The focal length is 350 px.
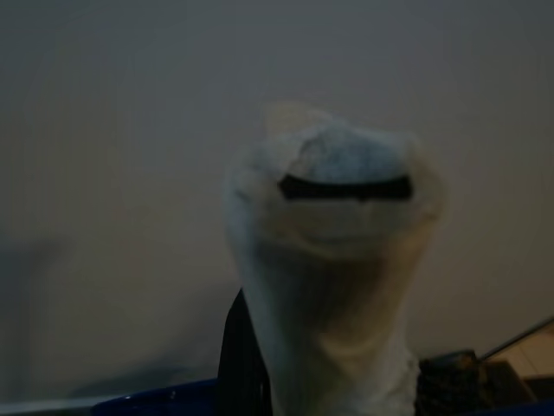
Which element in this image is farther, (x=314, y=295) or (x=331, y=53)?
(x=331, y=53)

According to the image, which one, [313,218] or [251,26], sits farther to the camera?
[251,26]

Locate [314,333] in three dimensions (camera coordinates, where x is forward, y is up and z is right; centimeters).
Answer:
(7.0, -2.5, 0.7)

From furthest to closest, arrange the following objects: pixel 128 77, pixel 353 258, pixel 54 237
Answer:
pixel 54 237 → pixel 128 77 → pixel 353 258

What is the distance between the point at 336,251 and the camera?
0.06m

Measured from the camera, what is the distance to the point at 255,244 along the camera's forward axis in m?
0.06

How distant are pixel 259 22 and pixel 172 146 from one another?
134 mm

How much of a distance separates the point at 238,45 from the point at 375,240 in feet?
0.91

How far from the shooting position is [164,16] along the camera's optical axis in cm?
27.8

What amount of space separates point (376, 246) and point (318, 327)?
20 mm

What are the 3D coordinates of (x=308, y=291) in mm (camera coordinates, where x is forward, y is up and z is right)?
(67, -16, 5)

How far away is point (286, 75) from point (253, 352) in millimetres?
292

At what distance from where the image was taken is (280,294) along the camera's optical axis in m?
0.07

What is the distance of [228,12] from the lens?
0.953 feet

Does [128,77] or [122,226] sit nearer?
[128,77]

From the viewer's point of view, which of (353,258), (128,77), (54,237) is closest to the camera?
(353,258)

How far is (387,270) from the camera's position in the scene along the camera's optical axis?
0.237 feet

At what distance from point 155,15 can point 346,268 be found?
0.29 metres

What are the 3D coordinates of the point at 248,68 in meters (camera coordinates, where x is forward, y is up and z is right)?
(0.316, 0.122, -0.029)

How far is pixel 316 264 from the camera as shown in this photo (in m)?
0.06

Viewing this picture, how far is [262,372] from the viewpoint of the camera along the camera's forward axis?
7.8 cm

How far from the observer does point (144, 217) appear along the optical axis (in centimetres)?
37.4

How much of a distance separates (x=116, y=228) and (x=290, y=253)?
35.9cm
